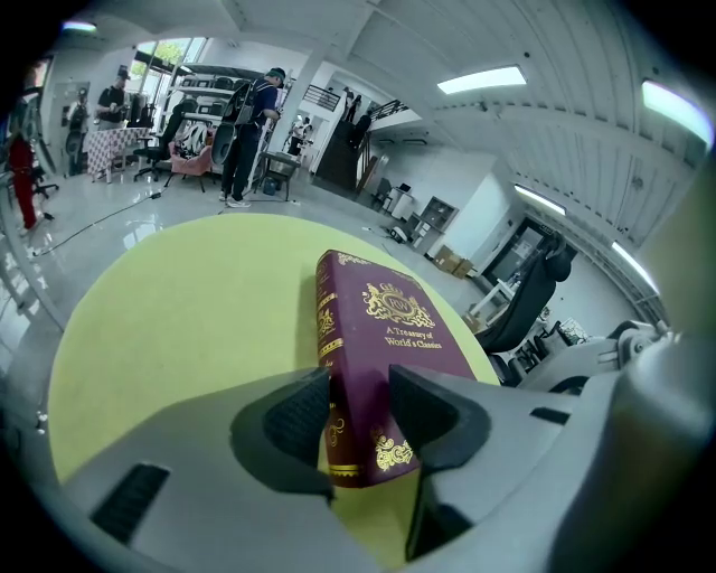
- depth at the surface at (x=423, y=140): 11.3 feet
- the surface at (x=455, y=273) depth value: 12.4 feet
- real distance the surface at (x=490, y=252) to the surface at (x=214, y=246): 18.9 feet
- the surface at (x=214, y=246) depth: 0.6 feet
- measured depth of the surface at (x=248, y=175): 5.2 feet
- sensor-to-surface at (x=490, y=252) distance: 13.5 feet
